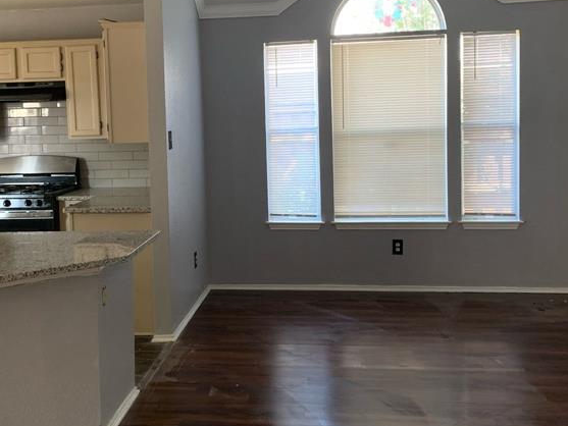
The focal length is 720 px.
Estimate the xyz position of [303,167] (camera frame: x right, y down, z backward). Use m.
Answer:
(0.16, -0.38, -6.07)

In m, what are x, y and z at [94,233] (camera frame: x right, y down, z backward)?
(-0.96, 0.11, -3.53)

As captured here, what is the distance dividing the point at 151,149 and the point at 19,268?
190cm

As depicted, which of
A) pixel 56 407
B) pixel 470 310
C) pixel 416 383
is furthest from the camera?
pixel 470 310

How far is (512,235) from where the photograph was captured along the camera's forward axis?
236 inches

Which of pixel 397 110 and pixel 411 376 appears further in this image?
pixel 397 110

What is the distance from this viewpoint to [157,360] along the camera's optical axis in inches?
171

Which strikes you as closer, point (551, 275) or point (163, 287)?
point (163, 287)

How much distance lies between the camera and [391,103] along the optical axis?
19.5 ft

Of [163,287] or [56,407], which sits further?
[163,287]

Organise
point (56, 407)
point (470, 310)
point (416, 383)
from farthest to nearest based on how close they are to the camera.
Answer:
1. point (470, 310)
2. point (416, 383)
3. point (56, 407)

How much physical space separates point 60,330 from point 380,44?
3.82 meters

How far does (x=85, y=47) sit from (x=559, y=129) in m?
3.74

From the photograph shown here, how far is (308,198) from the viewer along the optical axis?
611cm

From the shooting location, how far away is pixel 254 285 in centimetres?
620

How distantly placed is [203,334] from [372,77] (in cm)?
254

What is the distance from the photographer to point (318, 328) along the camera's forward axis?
5.06 metres

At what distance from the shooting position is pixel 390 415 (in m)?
3.63

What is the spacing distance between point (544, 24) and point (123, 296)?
404 cm

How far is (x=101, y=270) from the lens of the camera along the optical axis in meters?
3.12

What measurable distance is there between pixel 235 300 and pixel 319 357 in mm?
1531

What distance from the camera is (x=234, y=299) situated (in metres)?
5.89

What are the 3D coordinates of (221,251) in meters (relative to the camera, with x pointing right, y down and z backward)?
(-0.55, 0.33, -6.21)
